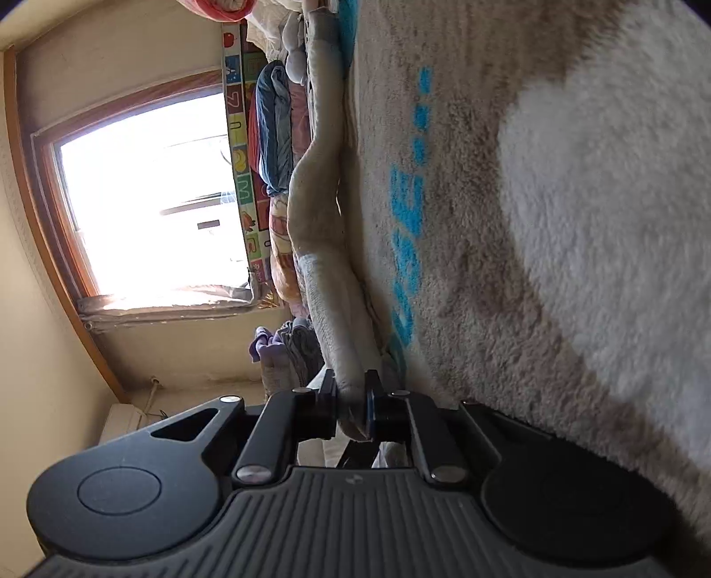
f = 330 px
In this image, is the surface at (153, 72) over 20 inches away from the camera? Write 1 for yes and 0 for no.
1
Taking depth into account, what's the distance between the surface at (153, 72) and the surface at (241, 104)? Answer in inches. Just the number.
23.1
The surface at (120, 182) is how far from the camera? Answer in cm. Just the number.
161.8
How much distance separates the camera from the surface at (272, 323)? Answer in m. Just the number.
2.310
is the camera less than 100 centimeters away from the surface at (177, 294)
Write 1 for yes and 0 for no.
0
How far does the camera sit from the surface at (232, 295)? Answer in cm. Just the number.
194.9
